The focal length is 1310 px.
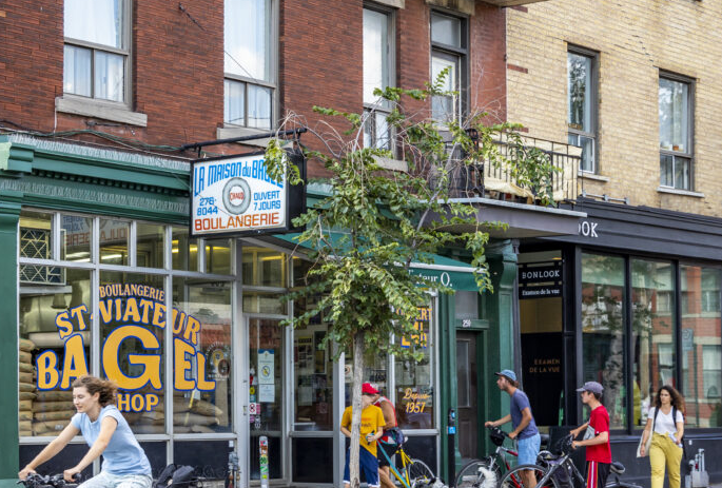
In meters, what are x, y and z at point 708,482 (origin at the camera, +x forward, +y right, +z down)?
(22.18, 5.87, 4.02)

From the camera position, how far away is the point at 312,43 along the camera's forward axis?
1676 cm

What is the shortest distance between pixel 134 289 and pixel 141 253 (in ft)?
1.43

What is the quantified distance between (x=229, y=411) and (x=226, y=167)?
3083mm

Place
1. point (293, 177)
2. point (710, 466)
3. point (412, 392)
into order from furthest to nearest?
point (710, 466) → point (412, 392) → point (293, 177)

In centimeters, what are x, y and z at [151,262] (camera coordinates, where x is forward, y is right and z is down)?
(1487, -238, 22)

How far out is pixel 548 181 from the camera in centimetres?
1917

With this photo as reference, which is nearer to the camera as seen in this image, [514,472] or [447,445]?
[514,472]

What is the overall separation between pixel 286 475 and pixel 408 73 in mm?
5722

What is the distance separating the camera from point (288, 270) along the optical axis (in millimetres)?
16794

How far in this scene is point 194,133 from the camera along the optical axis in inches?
602

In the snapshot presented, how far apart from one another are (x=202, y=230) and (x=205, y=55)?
2198 millimetres

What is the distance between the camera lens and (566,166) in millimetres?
20302

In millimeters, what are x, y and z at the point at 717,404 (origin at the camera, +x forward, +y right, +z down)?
(23114, 6253, 2814)

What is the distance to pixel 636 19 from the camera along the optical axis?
867 inches

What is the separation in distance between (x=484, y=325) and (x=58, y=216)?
7559 mm

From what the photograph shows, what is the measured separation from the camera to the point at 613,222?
809 inches

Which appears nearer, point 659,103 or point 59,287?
point 59,287

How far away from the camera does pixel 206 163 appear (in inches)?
578

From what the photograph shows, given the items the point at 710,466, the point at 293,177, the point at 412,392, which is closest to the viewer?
the point at 293,177

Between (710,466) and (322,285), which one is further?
(710,466)

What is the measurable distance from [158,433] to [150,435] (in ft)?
0.57

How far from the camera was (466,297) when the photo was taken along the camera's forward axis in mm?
19351
